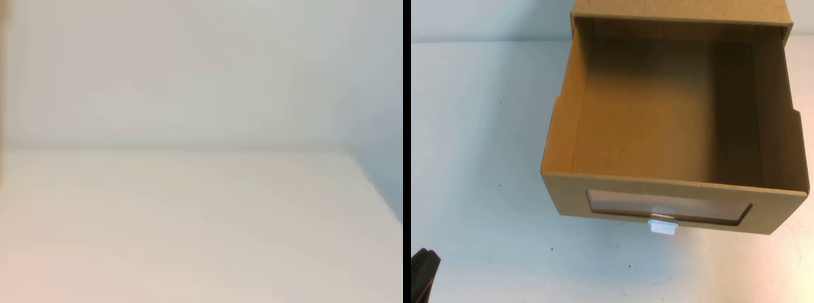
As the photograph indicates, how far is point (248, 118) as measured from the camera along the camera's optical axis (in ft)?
2.53

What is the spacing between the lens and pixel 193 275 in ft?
2.01

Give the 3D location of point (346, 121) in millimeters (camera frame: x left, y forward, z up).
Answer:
(-133, 789, 27)

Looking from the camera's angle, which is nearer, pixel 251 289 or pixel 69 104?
pixel 251 289

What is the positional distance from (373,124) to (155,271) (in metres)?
0.29

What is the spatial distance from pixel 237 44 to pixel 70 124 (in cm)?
16.3

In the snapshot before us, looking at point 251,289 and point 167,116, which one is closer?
point 251,289

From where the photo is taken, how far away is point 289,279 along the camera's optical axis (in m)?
0.62

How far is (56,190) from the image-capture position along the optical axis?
70.6 centimetres

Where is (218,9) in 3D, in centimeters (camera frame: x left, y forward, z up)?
(-1.4, 71.5, 12.0)

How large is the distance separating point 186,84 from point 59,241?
190mm

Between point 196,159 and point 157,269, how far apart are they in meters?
0.17

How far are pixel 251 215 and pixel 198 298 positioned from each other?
0.12 m

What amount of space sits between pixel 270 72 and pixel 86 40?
165mm

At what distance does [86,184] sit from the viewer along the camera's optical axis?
2.367ft

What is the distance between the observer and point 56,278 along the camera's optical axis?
1.965 ft

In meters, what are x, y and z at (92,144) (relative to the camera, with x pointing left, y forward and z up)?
(0.098, 0.762, 0.006)

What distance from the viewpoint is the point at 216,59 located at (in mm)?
738

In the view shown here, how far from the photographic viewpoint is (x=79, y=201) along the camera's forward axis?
0.69 metres

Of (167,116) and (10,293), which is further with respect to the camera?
(167,116)

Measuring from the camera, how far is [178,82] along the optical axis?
744 mm
